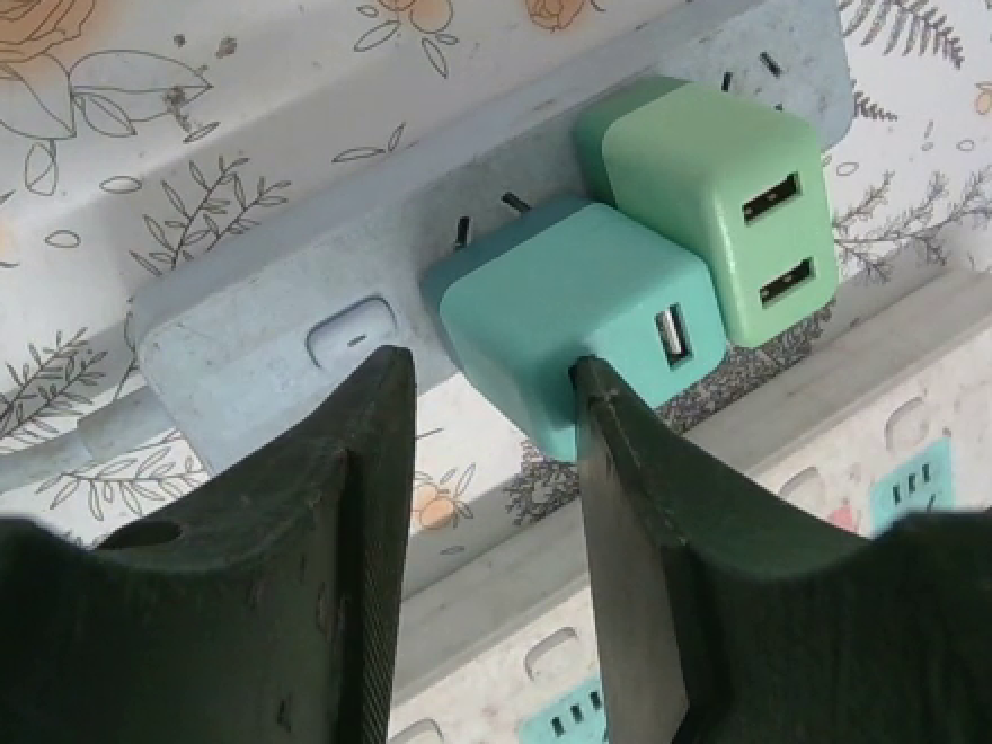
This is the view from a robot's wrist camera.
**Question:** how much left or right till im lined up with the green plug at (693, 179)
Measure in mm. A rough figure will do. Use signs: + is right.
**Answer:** 34

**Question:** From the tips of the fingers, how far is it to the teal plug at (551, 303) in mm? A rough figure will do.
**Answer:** 16

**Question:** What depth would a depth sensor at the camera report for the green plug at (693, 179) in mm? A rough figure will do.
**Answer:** 150

